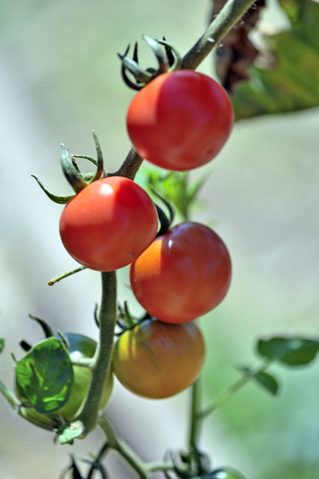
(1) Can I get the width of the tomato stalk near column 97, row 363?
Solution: 0.5 centimetres
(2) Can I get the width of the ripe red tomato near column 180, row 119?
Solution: 2.7 centimetres
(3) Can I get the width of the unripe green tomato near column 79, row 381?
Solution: 3.3 centimetres
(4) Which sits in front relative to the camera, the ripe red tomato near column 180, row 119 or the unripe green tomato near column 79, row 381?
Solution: the ripe red tomato
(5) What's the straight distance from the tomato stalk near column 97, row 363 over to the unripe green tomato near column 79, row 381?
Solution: 2.8 centimetres
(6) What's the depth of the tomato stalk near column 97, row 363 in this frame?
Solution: 21.2 centimetres
